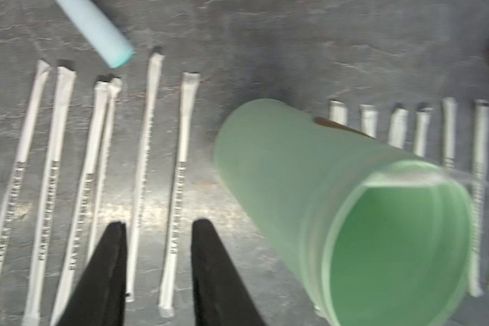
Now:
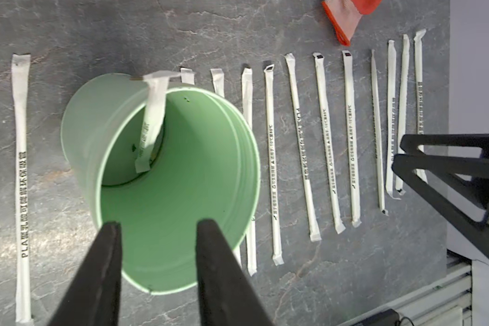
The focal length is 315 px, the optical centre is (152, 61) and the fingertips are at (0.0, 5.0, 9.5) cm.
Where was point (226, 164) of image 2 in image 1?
[417, 231]
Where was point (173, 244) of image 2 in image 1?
[352, 294]
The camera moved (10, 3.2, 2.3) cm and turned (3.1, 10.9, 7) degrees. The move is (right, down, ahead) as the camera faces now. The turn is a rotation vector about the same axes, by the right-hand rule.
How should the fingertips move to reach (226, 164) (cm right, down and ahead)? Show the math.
In image 1: (417, 231)
Lens distortion: small
Without the rotation = (417, 231) rotated by (-3.1, -10.9, -7) degrees = (350, 202)
Disparity in x = 350 - 226 = 124 px
Pixels from centre = 350 - 152 = 198 px
Depth = (focal length * move right - pixels from centre * move ahead) / disparity = (315 * 10 - 198 * 2.3) / 124 = (3150 - 455.4) / 124 = 2694.6 / 124 = 21.7 cm
Right of the camera ~ 5.1 cm
Down from the camera ~ 6.7 cm
Offset = (right, down, depth) - fingertips = (5.1, 6.7, 21.7) - (0.0, 5.0, 9.5) = (5.1, 1.7, 12.2) cm
Between the fingers? no
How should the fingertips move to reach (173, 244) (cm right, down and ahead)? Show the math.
In image 1: (352, 294)
Lens distortion: small
Without the rotation = (352, 294) rotated by (-3.1, -10.9, -7) degrees = (307, 274)
Disparity in x = 307 - 173 = 134 px
Pixels from centre = 307 - 152 = 155 px
Depth = (focal length * move right - pixels from centre * move ahead) / disparity = (315 * 10 - 155 * 2.3) / 134 = (3150 - 356.5) / 134 = 2793.5 / 134 = 20.8 cm
Right of the camera ~ 1.4 cm
Down from the camera ~ 11.4 cm
Offset = (right, down, depth) - fingertips = (1.4, 11.4, 20.8) - (0.0, 5.0, 9.5) = (1.4, 6.4, 11.3) cm
Between the fingers? no
